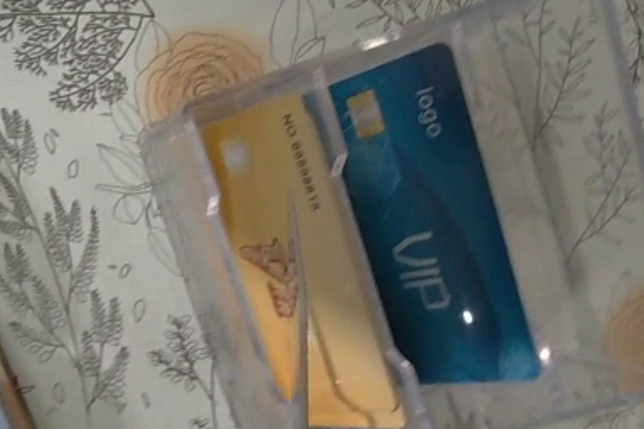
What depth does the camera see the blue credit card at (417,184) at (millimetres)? 163mm from the camera.
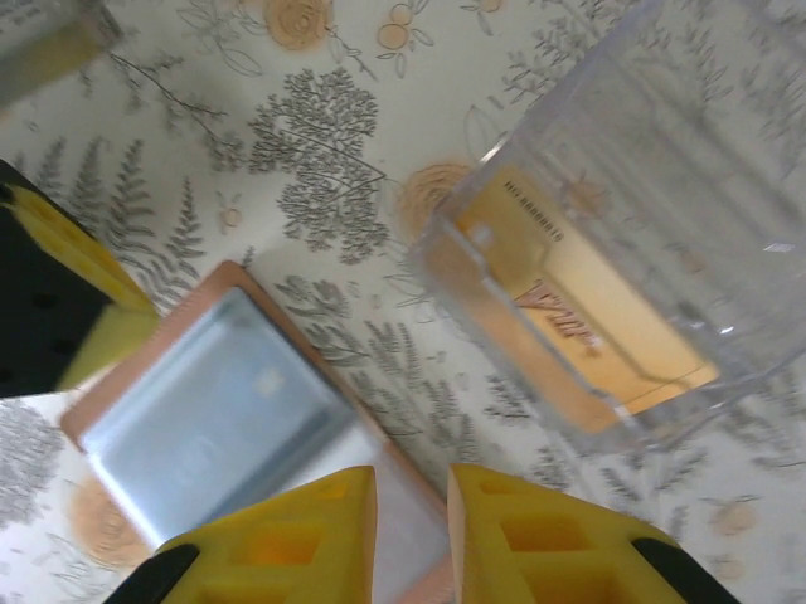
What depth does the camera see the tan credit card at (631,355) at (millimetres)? 157mm from the camera.
